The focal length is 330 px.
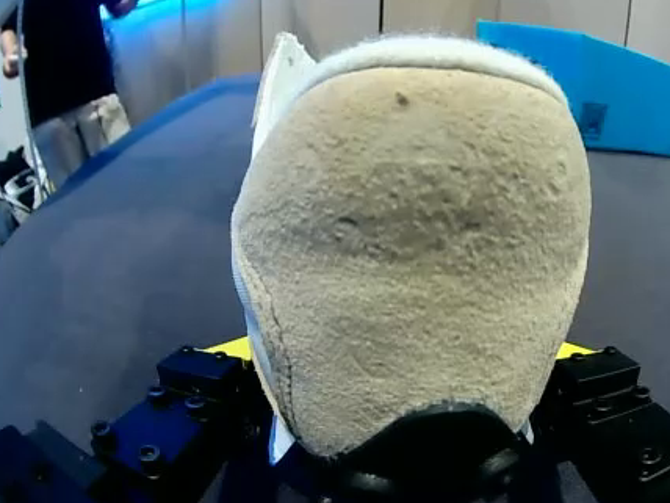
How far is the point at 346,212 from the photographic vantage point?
0.048 m

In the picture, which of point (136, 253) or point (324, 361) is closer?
point (324, 361)

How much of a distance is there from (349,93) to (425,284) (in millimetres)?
31

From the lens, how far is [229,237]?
21.3cm

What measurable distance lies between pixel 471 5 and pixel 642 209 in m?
1.667

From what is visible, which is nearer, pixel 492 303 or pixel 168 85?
pixel 492 303

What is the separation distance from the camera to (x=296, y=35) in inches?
58.99

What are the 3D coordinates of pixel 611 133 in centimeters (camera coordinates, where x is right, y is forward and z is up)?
(33.9, 28.3, 14.1)

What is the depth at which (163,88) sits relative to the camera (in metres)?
1.687

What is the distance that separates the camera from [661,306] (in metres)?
0.121

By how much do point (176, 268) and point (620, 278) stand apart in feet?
0.909

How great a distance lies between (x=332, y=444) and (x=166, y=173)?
12.70 inches

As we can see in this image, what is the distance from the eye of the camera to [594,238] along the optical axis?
0.585ft

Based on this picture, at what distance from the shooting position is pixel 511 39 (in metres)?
0.380

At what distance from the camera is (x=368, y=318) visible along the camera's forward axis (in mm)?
51

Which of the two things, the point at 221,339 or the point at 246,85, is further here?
the point at 246,85

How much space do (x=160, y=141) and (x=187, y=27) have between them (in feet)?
5.678

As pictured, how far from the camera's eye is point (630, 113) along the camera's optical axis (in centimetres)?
26.0

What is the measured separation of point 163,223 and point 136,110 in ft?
6.824

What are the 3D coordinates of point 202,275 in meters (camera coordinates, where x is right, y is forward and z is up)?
(-0.079, 0.185, -0.015)

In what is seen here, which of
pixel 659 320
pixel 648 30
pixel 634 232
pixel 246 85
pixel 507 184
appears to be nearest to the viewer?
pixel 507 184

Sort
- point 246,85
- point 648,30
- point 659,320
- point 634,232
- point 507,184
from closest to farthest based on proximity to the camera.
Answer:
point 507,184 → point 659,320 → point 634,232 → point 246,85 → point 648,30

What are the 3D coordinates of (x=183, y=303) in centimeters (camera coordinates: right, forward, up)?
(-8.4, 16.8, -3.0)
